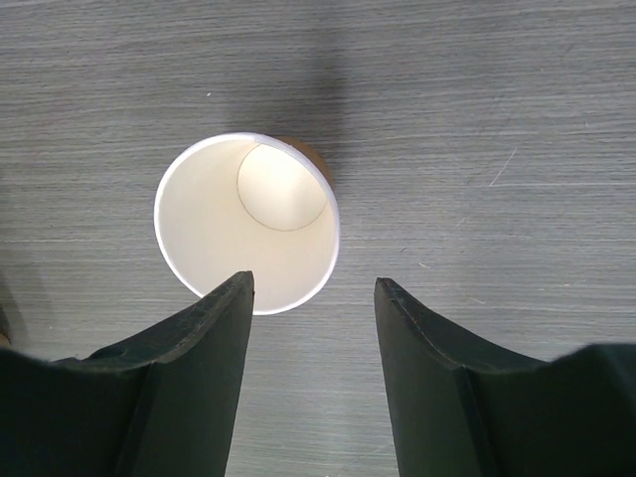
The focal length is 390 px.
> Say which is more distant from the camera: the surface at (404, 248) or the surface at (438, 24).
The surface at (404, 248).
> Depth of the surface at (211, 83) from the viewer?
24.5 cm.
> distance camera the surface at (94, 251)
30.0 cm.
